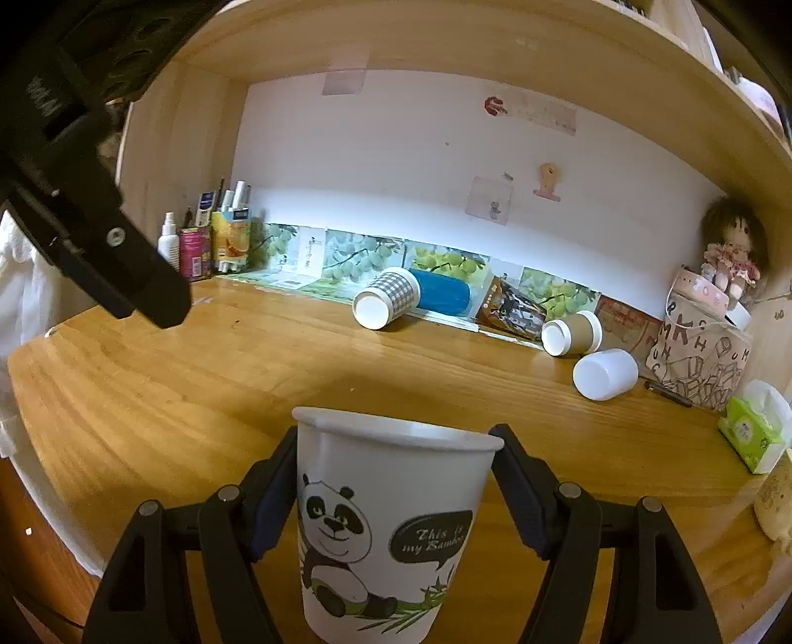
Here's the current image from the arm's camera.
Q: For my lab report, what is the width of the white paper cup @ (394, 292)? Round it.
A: Approximately 6 cm
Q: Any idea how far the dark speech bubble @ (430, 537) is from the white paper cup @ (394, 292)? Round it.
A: Approximately 34 cm
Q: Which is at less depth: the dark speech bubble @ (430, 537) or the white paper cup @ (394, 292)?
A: The dark speech bubble
